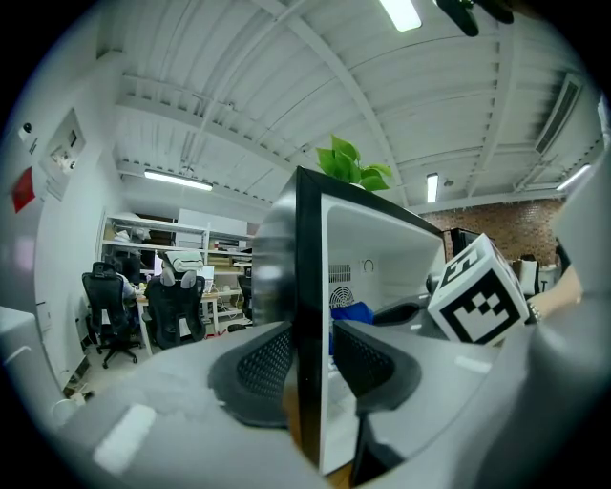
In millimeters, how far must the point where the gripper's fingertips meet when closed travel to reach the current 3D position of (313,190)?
101

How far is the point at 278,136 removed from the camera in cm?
169.6

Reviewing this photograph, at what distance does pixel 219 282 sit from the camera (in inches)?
111.93

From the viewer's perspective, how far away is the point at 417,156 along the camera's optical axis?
72.04 inches

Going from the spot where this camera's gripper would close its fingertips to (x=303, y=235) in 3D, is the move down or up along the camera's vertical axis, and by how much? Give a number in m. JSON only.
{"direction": "up", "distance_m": 0.063}

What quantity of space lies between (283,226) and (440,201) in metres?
4.316

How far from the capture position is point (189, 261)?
0.975 metres

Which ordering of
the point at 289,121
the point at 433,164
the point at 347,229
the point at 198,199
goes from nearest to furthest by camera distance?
the point at 347,229 → the point at 289,121 → the point at 433,164 → the point at 198,199

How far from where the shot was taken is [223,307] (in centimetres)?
284.1

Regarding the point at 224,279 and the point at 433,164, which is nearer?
the point at 433,164

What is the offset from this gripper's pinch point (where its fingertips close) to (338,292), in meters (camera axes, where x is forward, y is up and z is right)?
(0.248, -0.060, 0.062)

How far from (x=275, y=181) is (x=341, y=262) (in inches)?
117.83

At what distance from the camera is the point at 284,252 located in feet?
0.403

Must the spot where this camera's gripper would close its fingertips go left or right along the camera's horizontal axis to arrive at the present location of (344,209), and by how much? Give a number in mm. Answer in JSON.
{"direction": "right", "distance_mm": 24}

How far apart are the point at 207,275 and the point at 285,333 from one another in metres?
2.453

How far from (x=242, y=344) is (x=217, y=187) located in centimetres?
372.3

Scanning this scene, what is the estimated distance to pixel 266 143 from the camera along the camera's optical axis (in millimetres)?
1824

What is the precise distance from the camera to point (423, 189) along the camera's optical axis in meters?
2.664

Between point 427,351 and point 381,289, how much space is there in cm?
44.9

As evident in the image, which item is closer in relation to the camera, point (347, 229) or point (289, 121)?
point (347, 229)

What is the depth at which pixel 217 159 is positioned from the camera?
201.4 cm

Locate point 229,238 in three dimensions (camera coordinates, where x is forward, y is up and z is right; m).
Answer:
(3.050, 0.240, -1.872)

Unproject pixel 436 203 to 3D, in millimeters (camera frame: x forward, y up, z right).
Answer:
(2830, 1119, 3128)

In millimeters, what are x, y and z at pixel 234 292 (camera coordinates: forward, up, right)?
(2851, -961, -1669)

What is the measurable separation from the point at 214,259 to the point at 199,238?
850 mm

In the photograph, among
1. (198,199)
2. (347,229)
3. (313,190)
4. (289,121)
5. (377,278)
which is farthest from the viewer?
(198,199)

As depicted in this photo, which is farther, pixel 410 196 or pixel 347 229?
pixel 410 196
